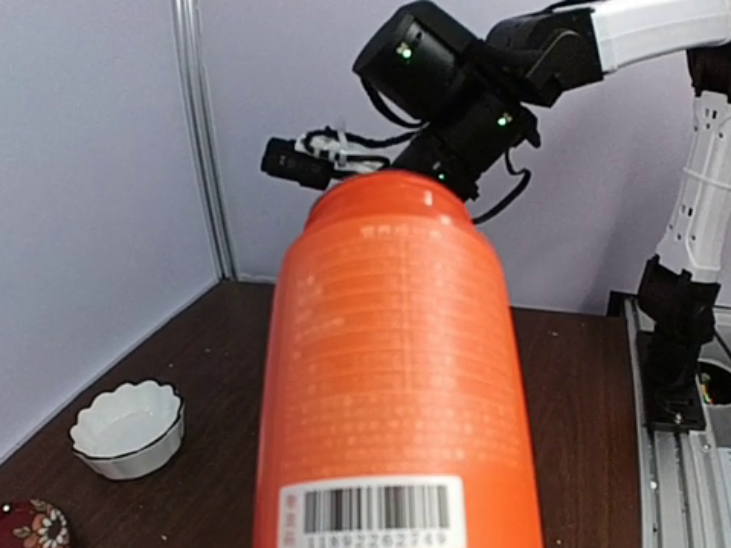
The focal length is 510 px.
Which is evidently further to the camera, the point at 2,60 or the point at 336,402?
the point at 2,60

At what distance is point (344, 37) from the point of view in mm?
745

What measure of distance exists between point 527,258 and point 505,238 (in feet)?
0.15

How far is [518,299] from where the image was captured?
0.81 meters

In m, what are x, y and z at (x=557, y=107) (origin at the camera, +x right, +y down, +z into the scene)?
(0.266, -0.238, 0.665)

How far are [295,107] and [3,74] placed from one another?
0.46m

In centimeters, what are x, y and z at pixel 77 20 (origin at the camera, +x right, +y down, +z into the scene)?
(-42.4, -37.9, 61.8)

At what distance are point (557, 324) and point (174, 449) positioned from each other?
0.53 metres

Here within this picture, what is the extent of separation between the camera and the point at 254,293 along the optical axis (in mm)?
867

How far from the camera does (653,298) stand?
49.2 cm

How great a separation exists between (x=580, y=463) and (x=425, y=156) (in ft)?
1.07

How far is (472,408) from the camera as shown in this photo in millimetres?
76

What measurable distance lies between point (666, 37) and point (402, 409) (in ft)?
1.38

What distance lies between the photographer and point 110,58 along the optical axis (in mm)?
690

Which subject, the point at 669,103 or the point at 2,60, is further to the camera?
the point at 669,103

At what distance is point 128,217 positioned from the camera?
759mm

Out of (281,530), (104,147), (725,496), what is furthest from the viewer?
(104,147)

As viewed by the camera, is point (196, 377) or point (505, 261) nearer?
point (196, 377)

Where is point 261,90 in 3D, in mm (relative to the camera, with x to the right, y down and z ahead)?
(-178, -314, 834)

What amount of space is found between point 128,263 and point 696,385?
2.698 feet

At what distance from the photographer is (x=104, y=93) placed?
0.69 meters

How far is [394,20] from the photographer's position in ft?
1.04

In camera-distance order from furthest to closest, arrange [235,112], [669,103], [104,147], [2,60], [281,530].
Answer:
1. [235,112]
2. [104,147]
3. [669,103]
4. [2,60]
5. [281,530]
